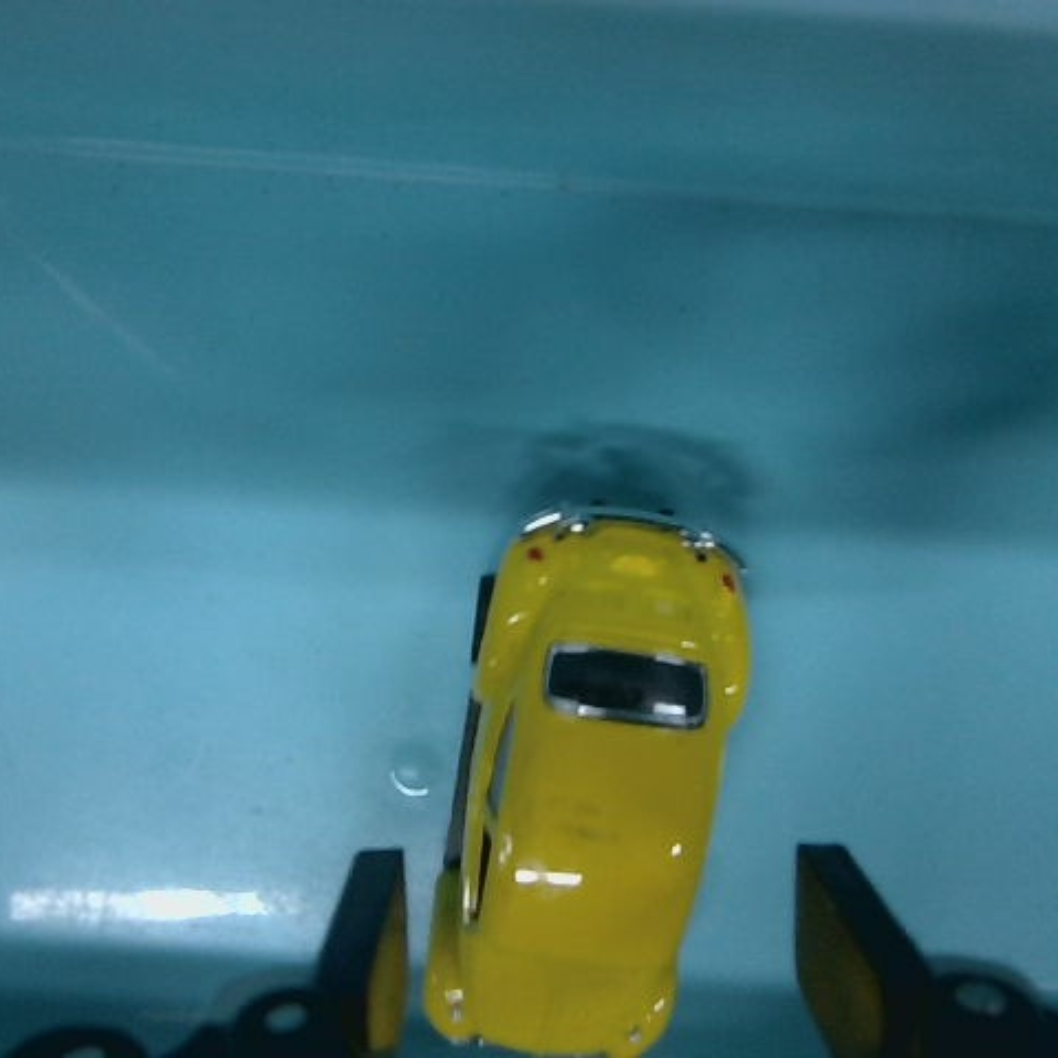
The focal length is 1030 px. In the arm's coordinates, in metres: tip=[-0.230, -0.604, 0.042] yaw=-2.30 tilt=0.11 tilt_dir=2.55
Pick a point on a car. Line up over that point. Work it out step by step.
Car: pixel (613, 655)
Spot straight below the gripper: (595, 882)
Gap right in the picture ≈ 0.003 m
Gap up in the picture ≈ 0.037 m
Picture right, in the arm's axes = (cos(yaw), sin(yaw)) = (cos(-2.30), sin(-2.30)) = (-0.666, -0.746)
Picture up, in the arm's axes = (-sin(yaw), cos(yaw)) = (0.746, -0.666)
Move = gap right × picture right + gap up × picture up = 0.003 × (-0.666, -0.746) + 0.037 × (0.746, -0.666) = (0.026, -0.027) m
Target = tip + move = (-0.230, -0.604) + (0.026, -0.027) = (-0.204, -0.631) m
Length of the move = √(0.026² + (-0.027)²) = 0.037 m
Lined up to begin with (within 0.02 m)? 0.037 ≥ 0.02, so no
